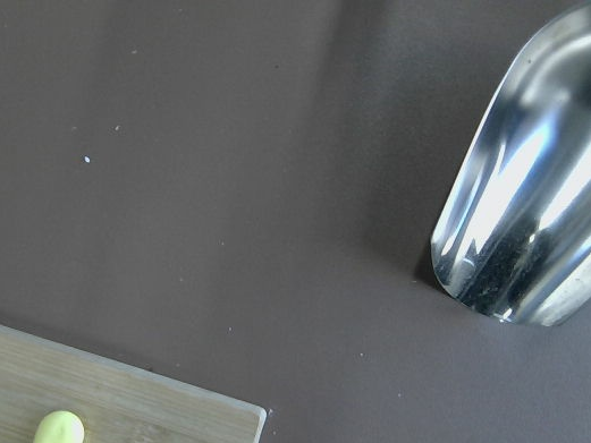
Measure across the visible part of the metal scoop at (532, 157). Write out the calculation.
Real size ≈ 12.3 cm
Endpoints: (532, 37), (532, 322)
Apparent size = 322 - 37 = 285 px
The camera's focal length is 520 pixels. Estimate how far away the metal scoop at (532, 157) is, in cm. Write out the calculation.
Depth = focal length * real size / apparent size = 520 * 12.3 / 285 = 22.4 cm
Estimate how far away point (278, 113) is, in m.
0.273
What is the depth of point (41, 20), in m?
0.290
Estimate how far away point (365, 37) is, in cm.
27.1
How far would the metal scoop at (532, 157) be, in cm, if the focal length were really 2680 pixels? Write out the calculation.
Depth = focal length * real size / apparent size = 2680 * 12.3 / 285 = 115.7 cm
